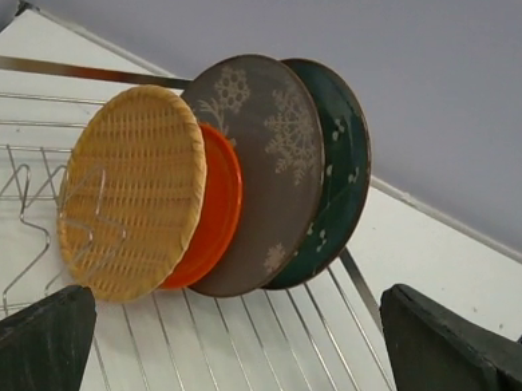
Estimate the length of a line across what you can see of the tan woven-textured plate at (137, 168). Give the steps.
Actual span ≈ 17.1 cm
Edge pixels: (106, 299), (159, 87)
Span in the image = √((159 - 106)² + (299 - 87)²) = 219 px
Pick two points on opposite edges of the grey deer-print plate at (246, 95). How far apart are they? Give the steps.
Actual span ≈ 19.8 cm
Edge pixels: (249, 55), (262, 286)
Span in the image = √((262 - 249)² + (286 - 55)²) = 231 px
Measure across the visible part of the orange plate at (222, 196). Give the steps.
Actual span ≈ 12.2 cm
Edge pixels: (192, 284), (227, 140)
Span in the image = √((227 - 192)² + (284 - 140)²) = 148 px
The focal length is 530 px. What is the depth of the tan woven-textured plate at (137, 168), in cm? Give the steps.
Distance = focal length × actual span / span in the image = 530 × 17.1 / 219 = 41.4 cm
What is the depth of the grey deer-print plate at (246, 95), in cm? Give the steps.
Distance = focal length × actual span / span in the image = 530 × 19.8 / 231 = 45.4 cm
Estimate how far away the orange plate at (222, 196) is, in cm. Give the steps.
Distance = focal length × actual span / span in the image = 530 × 12.2 / 148 = 43.7 cm
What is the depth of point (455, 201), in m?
0.825
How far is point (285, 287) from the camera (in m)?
0.458
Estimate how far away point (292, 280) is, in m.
0.447
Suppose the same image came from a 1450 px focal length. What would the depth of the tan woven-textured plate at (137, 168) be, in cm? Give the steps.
Distance = focal length × actual span / span in the image = 1450 × 17.1 / 219 = 113.2 cm
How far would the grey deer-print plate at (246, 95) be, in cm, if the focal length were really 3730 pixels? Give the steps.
Distance = focal length × actual span / span in the image = 3730 × 19.8 / 231 = 319.7 cm
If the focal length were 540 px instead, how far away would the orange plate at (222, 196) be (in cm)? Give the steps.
Distance = focal length × actual span / span in the image = 540 × 12.2 / 148 = 44.5 cm
